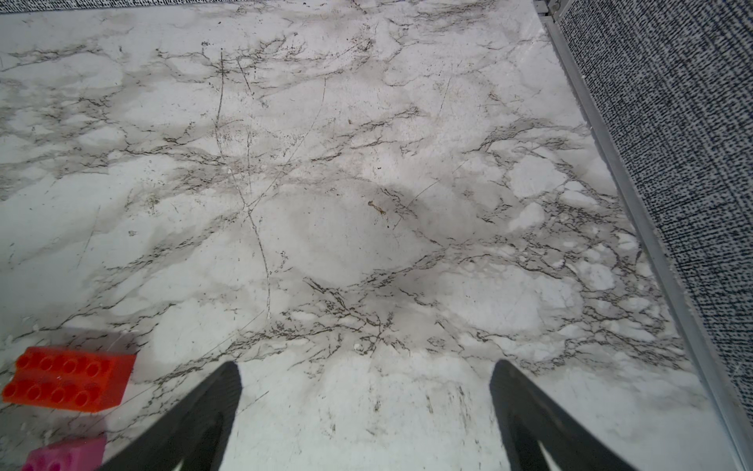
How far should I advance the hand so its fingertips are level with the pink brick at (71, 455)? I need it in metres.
0.024
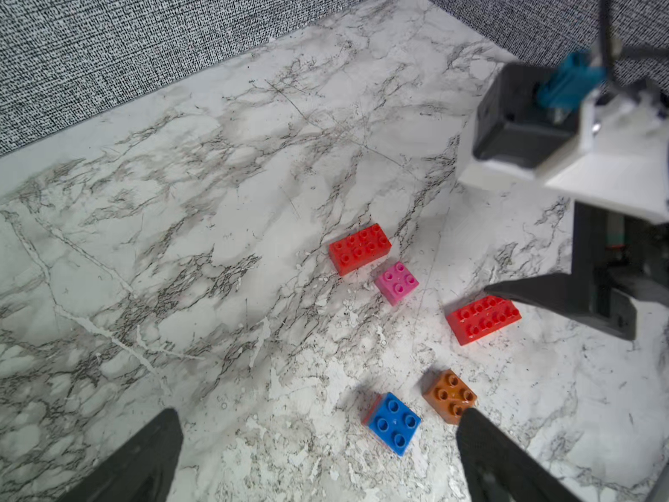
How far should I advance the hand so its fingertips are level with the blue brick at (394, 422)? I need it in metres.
0.085
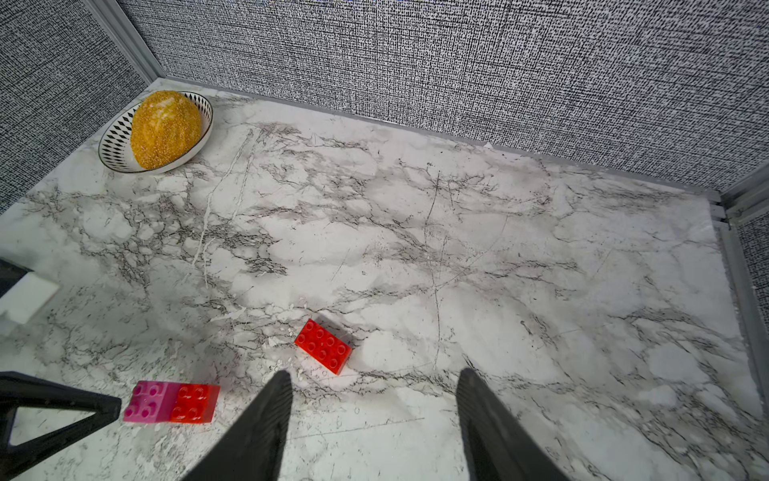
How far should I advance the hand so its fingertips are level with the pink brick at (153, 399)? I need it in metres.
0.097
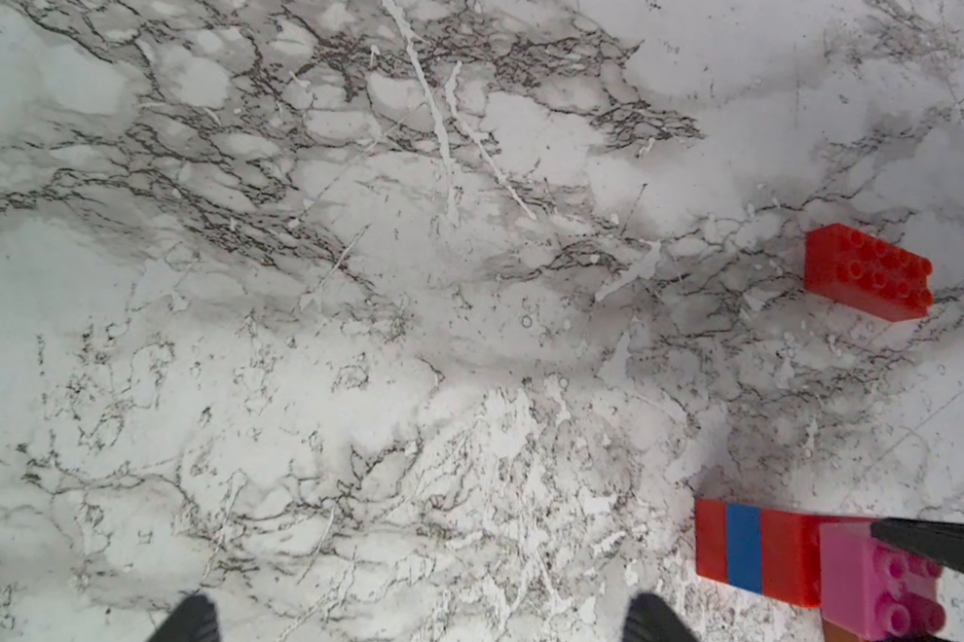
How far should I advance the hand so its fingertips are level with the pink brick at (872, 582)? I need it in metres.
0.083
